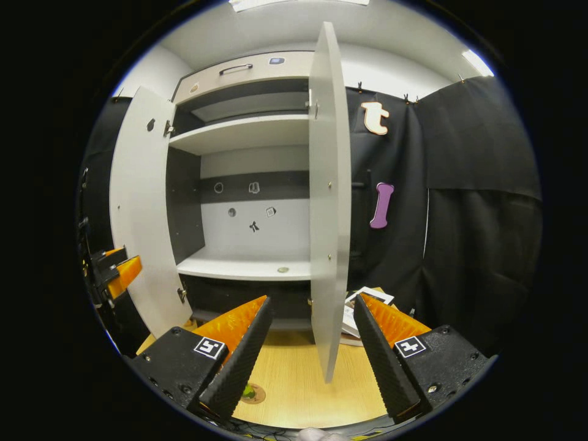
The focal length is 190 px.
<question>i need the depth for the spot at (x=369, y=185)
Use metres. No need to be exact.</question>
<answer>0.95 metres.</answer>
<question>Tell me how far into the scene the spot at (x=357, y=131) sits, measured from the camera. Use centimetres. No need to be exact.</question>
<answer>90 centimetres.</answer>
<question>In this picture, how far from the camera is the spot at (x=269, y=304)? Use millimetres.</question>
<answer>135 millimetres.</answer>
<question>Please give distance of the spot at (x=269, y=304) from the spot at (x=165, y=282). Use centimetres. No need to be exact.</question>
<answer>50 centimetres.</answer>
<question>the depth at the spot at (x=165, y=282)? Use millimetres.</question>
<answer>426 millimetres.</answer>
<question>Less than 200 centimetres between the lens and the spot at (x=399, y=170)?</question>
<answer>Yes.</answer>
